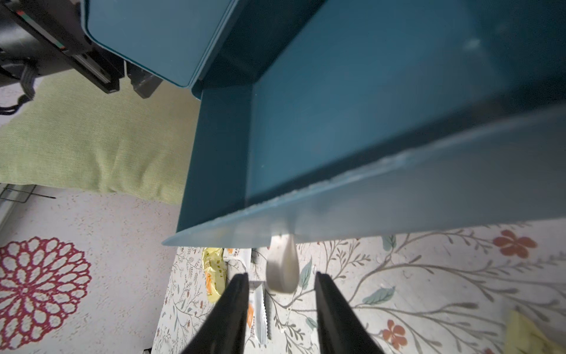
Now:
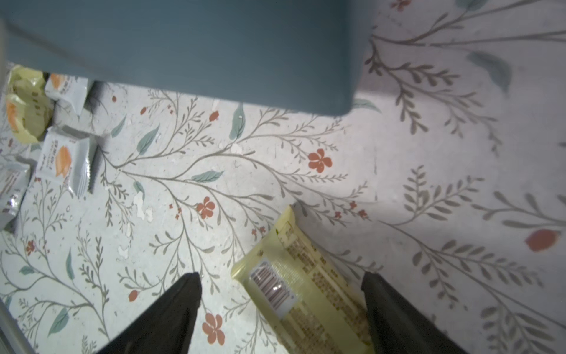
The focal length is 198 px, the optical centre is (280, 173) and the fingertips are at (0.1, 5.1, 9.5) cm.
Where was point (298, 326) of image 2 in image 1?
out of view
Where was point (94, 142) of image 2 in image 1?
[263, 288]
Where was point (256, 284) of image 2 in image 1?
out of view
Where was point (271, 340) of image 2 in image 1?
out of view
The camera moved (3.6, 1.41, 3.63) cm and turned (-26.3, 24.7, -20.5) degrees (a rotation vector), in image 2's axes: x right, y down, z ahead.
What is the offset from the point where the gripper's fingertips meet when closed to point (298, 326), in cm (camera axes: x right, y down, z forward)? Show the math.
Match in image 1: out of view, so can't triangulate
Estimated depth ≈ 9.6 cm
Right of the camera ≈ 0.9 cm
Down from the camera ≈ 6.9 cm
Offset = (right, down, depth) − fingertips = (0.9, 6.9, 9.6) − (0.1, 5.1, 9.5) = (0.8, 1.8, 0.1) cm
Between the fingers? maybe
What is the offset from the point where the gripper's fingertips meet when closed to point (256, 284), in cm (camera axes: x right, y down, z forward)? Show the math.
Match in image 1: out of view, so can't triangulate
Estimated depth ≈ 10.6 cm
Right of the camera ≈ -1.3 cm
Down from the camera ≈ 5.5 cm
Offset = (right, down, depth) − fingertips = (-1.3, 5.5, 10.6) − (0.1, 5.1, 9.5) = (-1.4, 0.4, 1.1) cm
Between the fingers? maybe
